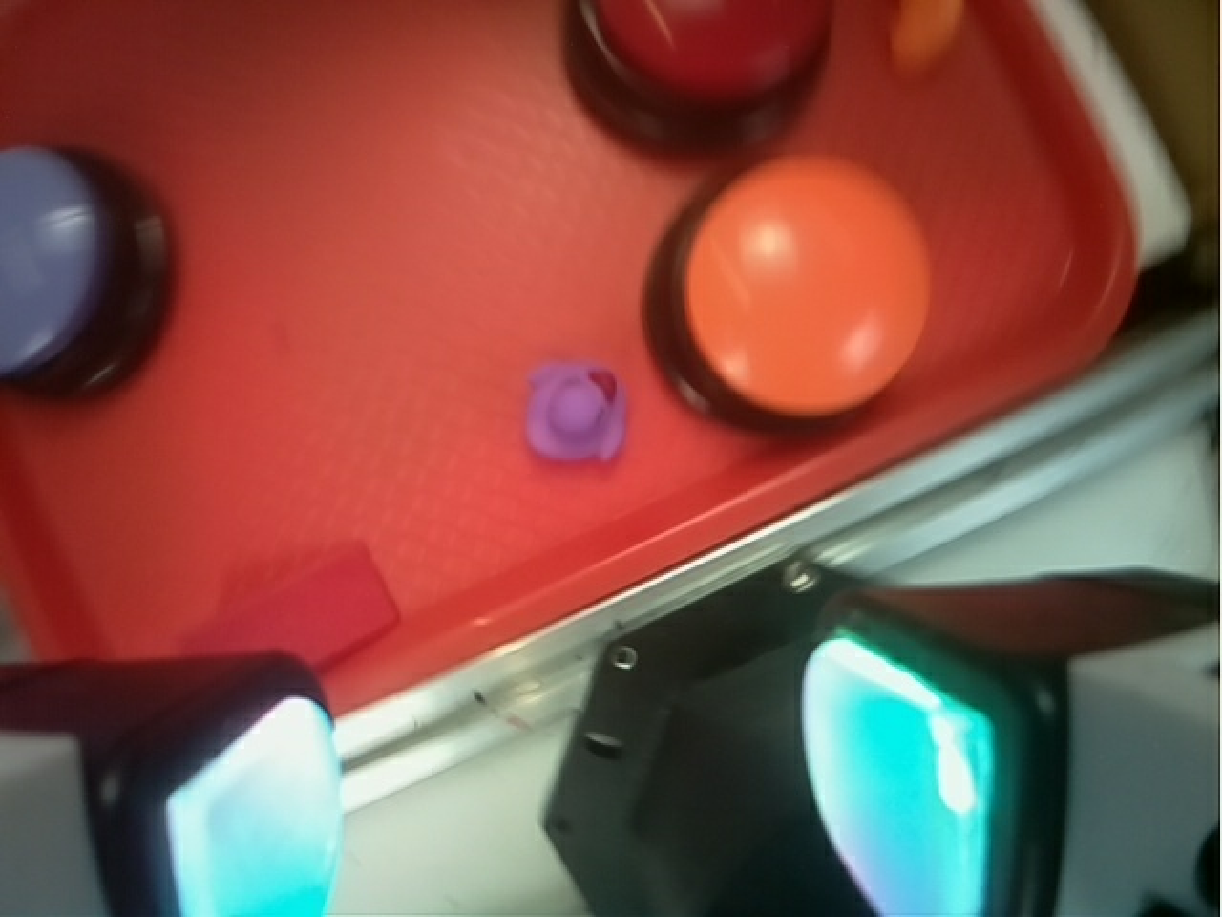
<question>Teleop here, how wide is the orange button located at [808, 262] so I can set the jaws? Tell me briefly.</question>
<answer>The orange button located at [808, 262] measures 7.2 cm across.</answer>
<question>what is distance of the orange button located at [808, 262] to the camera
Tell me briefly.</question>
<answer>From the lens, the orange button located at [808, 262] is about 17.6 cm away.</answer>
